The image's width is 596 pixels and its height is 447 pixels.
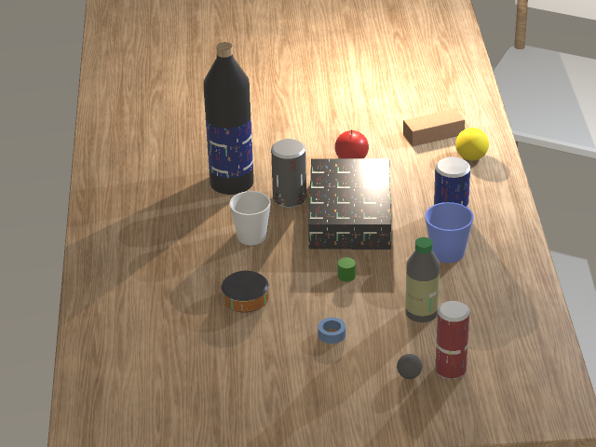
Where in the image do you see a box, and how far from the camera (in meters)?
[349, 204], 3.040 meters

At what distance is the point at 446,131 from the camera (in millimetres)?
3307

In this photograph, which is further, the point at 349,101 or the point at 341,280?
the point at 349,101

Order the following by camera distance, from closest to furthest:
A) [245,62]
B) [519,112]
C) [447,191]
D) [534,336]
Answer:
[534,336] → [447,191] → [245,62] → [519,112]

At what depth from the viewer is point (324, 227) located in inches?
117.84

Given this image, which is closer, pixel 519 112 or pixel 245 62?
pixel 245 62

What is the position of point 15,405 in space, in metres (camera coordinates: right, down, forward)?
(-0.680, 0.438, 3.874)

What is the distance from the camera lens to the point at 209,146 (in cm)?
313.5

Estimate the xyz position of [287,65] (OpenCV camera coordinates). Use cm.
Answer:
(-2.4, -35.0, 356.8)

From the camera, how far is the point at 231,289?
2878 millimetres

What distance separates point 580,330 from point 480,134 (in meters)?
1.01

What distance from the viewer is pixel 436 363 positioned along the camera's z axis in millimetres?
2727

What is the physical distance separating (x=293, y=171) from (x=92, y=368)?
0.58 metres

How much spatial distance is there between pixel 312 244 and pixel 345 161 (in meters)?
0.22

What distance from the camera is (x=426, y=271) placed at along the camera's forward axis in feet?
9.12

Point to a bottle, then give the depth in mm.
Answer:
(422, 282), 2793 mm

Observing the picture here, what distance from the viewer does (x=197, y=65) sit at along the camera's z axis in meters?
3.58

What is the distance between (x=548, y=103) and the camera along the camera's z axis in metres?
4.06

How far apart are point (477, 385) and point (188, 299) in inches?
21.87
